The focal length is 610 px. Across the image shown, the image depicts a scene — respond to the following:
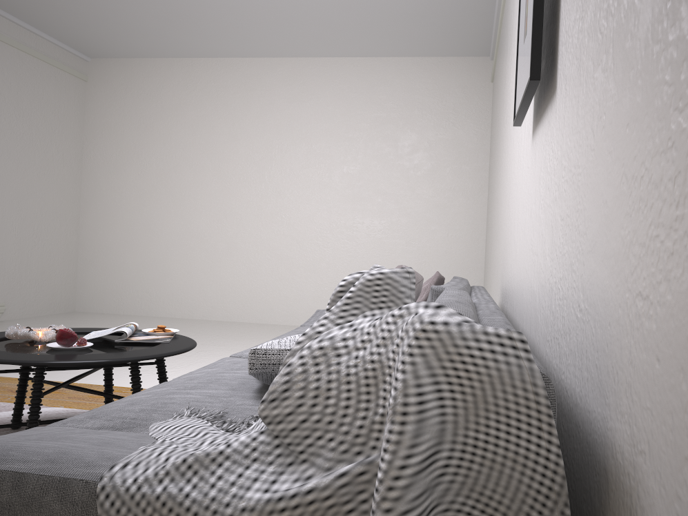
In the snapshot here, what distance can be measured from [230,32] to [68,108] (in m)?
2.41

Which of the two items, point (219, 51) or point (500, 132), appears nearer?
point (500, 132)

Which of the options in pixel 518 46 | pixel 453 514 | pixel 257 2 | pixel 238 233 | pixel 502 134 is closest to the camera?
pixel 453 514

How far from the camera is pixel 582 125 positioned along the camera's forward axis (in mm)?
1195

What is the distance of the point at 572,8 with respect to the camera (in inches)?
54.6

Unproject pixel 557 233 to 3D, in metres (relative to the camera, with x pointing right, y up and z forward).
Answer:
(0.51, 0.06, 1.45)

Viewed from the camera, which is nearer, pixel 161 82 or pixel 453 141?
pixel 453 141

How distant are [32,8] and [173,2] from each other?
5.13 ft

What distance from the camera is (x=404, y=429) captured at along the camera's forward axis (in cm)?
80

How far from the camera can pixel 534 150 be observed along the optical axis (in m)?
2.07

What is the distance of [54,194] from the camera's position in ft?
24.3

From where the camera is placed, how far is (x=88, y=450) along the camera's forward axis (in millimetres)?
1049

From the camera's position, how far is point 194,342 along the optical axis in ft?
8.83

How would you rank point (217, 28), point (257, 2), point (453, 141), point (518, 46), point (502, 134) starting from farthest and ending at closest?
1. point (453, 141)
2. point (217, 28)
3. point (257, 2)
4. point (502, 134)
5. point (518, 46)

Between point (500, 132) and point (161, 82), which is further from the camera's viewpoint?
point (161, 82)

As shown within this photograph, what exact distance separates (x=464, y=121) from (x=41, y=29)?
4.83m

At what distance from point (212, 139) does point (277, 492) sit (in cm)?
710

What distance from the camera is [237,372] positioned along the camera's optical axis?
1.99 m

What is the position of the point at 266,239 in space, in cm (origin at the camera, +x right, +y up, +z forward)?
(-93, 23, 743)

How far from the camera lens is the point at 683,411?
1.91ft

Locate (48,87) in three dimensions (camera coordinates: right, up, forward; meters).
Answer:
(-3.41, 1.97, 7.23)

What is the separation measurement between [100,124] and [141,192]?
1039 millimetres

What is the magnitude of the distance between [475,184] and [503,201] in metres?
3.24
